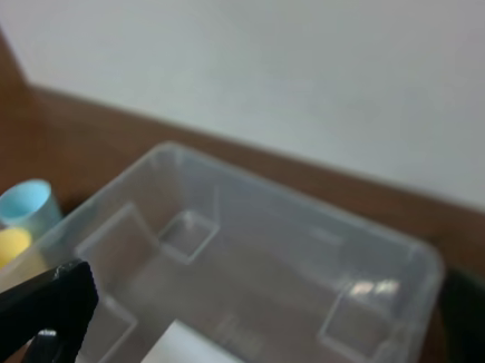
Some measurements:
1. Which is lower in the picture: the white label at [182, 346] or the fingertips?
The white label at [182, 346].
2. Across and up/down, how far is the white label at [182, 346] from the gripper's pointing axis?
Left 97 mm, then down 311 mm.
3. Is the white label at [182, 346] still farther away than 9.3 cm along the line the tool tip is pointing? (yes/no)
Yes.
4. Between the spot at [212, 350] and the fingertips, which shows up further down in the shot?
The spot at [212, 350].
